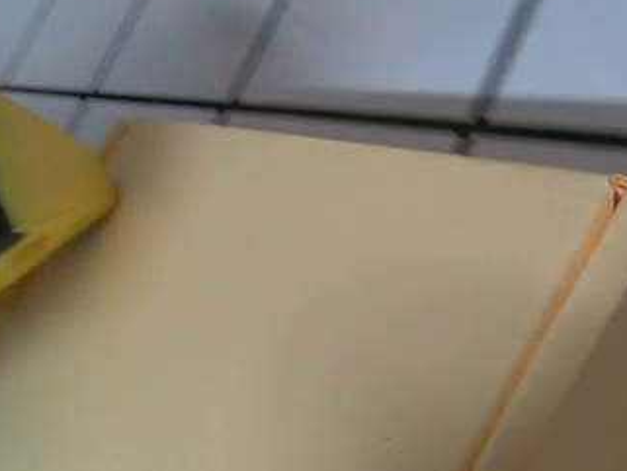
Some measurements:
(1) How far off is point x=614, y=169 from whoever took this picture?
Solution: Approx. 15.5 centimeters
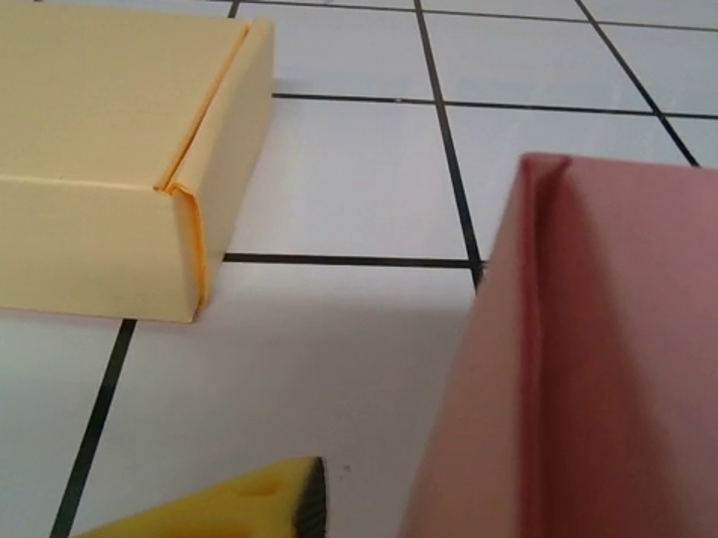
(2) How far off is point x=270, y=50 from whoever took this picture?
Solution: Approx. 21.3 centimeters
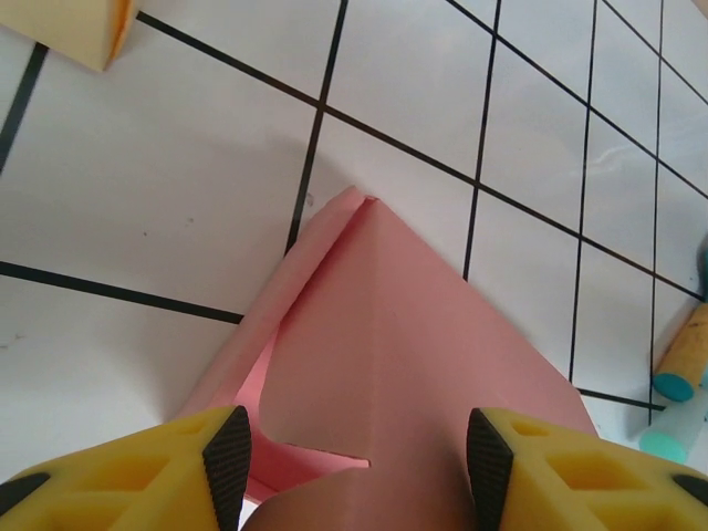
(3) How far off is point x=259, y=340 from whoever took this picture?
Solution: Approx. 14.5 centimeters
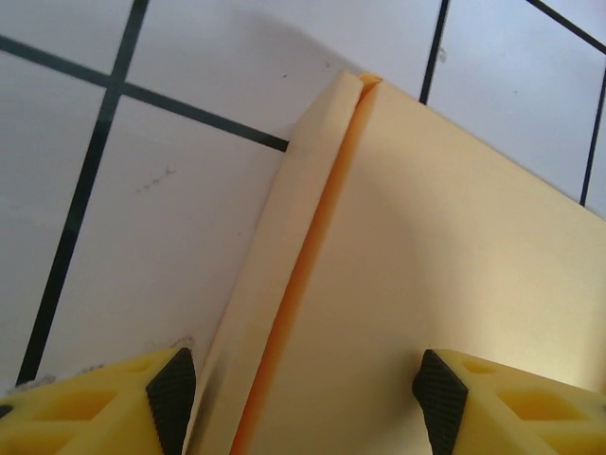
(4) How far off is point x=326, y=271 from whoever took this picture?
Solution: Approx. 8.6 centimeters
